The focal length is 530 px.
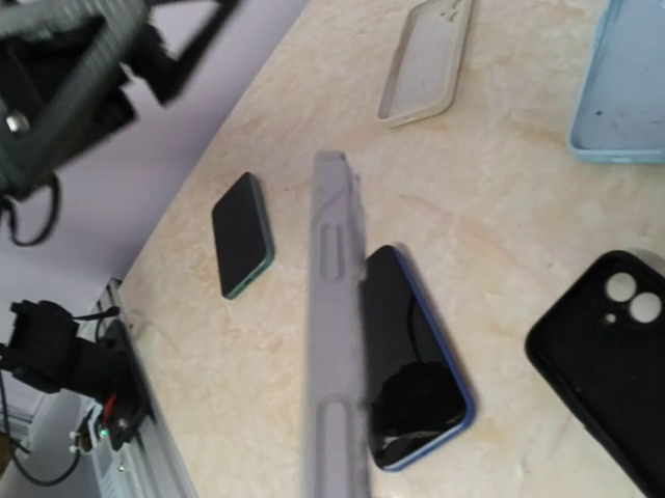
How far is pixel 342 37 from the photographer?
1.956 feet

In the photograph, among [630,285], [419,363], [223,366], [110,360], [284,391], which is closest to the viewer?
[630,285]

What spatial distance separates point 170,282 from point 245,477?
0.301 m

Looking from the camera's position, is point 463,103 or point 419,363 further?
point 463,103

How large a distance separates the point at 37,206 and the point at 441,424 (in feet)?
2.063

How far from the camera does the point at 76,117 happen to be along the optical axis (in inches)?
6.75

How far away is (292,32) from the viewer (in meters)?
0.714

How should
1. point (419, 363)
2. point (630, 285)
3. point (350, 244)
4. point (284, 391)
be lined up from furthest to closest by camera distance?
point (284, 391)
point (419, 363)
point (630, 285)
point (350, 244)

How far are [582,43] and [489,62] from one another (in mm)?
78

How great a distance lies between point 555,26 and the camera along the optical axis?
1.191ft

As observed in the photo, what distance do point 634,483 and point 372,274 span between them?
217 millimetres

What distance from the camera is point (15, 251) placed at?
685 mm

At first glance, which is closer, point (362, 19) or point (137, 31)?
point (137, 31)

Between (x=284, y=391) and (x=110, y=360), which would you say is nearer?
(x=284, y=391)

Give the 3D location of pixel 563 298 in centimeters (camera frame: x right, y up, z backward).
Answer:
(12.2, -2.5, -26.0)

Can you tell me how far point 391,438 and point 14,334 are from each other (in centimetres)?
39.7

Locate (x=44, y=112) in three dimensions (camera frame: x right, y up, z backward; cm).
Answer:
(-10.0, 4.8, -17.0)

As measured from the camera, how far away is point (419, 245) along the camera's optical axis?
0.365m

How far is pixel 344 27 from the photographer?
605mm

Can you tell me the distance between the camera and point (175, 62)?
0.859 feet

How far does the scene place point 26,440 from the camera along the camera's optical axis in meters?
0.751

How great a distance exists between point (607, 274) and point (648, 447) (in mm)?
91

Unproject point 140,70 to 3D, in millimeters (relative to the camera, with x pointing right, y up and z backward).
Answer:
(-100, 96, -266)
